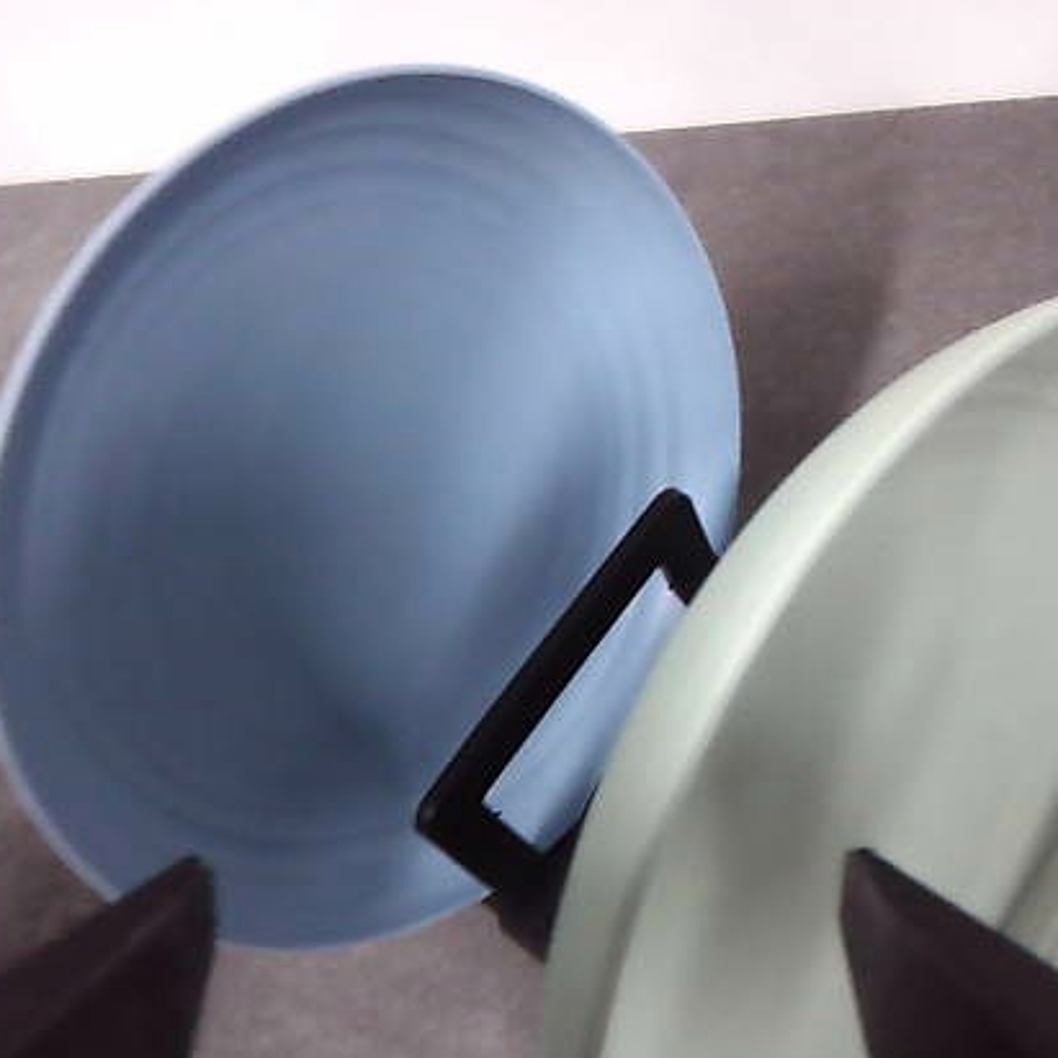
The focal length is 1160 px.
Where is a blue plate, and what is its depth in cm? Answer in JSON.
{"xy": [338, 410], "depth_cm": 26.7}
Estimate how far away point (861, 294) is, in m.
0.401
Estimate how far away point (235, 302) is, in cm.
23.8
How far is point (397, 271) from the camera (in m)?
0.262
